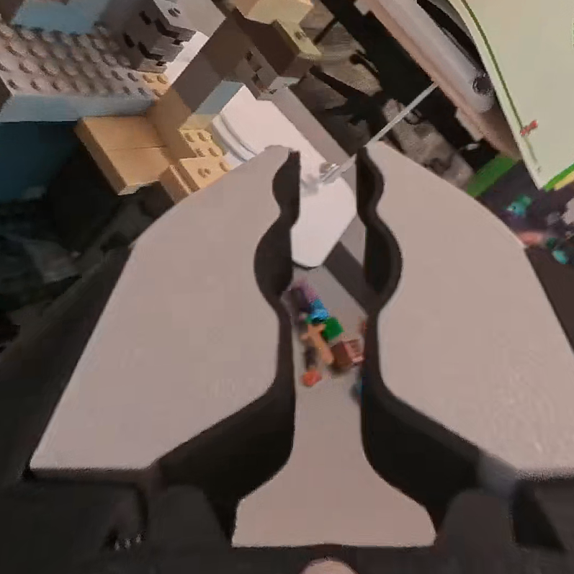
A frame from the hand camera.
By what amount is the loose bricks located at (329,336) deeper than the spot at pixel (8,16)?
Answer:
Roughly 0.184 meters
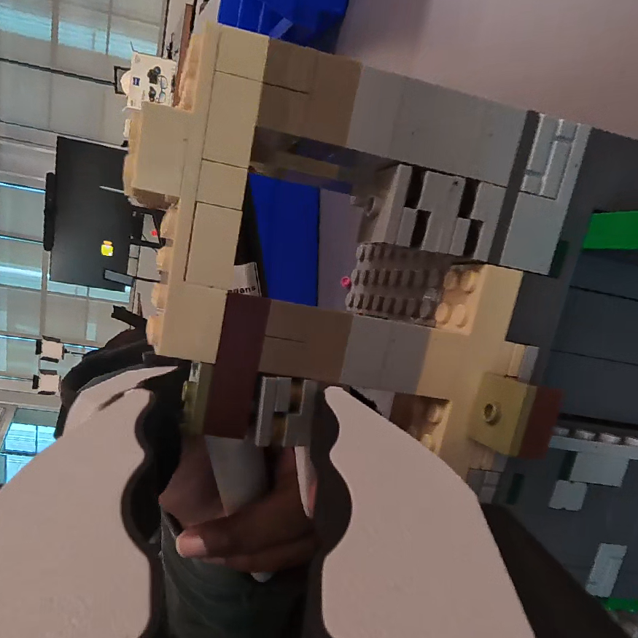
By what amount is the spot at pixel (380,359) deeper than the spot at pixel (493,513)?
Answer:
Roughly 0.050 meters
